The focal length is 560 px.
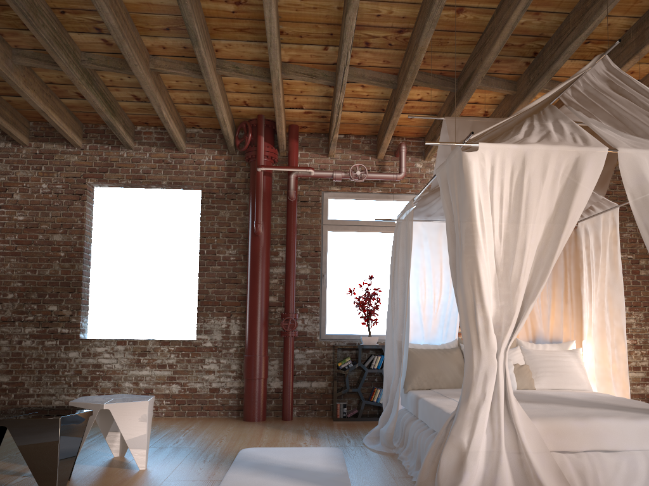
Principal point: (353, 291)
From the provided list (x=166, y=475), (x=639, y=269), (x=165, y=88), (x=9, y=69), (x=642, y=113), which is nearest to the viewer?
(x=642, y=113)

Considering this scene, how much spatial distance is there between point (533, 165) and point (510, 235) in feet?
1.39

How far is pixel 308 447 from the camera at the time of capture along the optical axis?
4825mm

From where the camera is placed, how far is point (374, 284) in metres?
6.76

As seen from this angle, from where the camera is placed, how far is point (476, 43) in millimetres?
4793

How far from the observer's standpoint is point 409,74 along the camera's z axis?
4.79 meters

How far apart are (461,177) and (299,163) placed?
3764 millimetres

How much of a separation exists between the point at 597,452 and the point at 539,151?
1804mm

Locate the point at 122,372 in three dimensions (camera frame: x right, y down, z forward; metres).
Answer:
(-2.60, 0.92, 6.33)

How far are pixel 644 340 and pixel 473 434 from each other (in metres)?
4.86

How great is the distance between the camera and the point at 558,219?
3.25 metres

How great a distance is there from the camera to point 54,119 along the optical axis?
5.75 meters

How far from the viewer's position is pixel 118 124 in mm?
5977

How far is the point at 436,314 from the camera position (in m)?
5.37

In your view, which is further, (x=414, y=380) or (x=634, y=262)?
(x=634, y=262)

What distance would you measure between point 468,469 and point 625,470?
100cm

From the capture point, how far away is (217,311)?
255 inches

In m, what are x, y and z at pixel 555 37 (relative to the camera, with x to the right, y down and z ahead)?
(1.67, -2.10, 4.61)

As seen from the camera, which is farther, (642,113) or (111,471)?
(111,471)

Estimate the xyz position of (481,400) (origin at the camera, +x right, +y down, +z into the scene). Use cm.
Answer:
(72, 61, 309)

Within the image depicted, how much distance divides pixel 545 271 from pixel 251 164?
4.11m

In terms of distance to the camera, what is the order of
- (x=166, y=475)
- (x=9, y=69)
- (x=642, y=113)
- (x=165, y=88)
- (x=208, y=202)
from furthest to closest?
(x=208, y=202) > (x=165, y=88) > (x=9, y=69) > (x=166, y=475) > (x=642, y=113)
